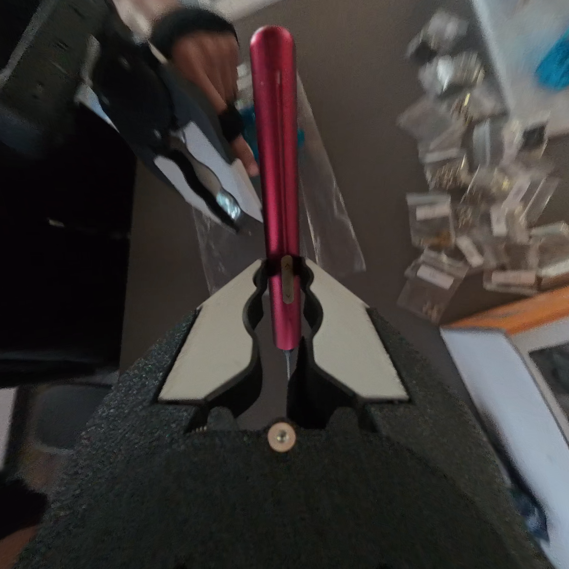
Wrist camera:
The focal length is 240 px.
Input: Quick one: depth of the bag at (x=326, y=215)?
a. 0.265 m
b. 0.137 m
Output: a
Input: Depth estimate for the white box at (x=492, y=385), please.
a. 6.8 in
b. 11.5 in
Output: a
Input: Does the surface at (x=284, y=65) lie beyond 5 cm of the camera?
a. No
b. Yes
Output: b
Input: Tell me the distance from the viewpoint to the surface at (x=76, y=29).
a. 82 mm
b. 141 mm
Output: b
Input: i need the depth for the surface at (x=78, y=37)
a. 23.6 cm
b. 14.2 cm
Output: b
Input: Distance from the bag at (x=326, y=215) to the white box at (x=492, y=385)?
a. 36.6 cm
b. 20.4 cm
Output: b
